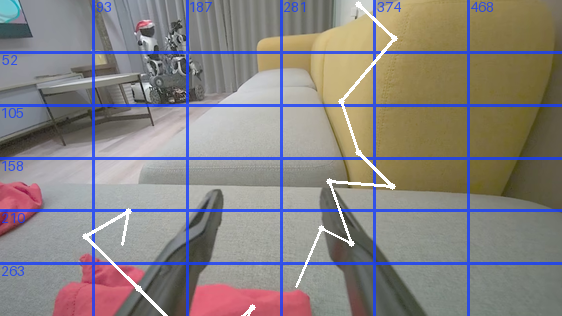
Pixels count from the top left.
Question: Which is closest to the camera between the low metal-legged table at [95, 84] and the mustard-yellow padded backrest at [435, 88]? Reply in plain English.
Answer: That's the mustard-yellow padded backrest.

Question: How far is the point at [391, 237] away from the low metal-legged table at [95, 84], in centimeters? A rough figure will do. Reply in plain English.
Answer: That's roughly 225 centimetres.

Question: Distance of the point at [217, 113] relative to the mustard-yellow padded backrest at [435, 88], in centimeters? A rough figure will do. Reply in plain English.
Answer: Roughly 73 centimetres.

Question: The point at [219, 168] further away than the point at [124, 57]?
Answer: no

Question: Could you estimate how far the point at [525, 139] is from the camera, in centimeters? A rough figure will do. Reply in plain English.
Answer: Depth: 47 centimetres.

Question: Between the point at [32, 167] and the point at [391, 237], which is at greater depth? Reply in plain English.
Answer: The point at [32, 167] lies farther out.

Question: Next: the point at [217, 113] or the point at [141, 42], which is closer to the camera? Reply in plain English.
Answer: It looks like the point at [217, 113] is nearer.

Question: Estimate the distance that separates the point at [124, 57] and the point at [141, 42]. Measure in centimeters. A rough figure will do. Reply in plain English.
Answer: They're about 48 centimetres apart.

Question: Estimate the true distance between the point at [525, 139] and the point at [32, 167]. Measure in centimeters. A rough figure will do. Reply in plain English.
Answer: They're about 238 centimetres apart.

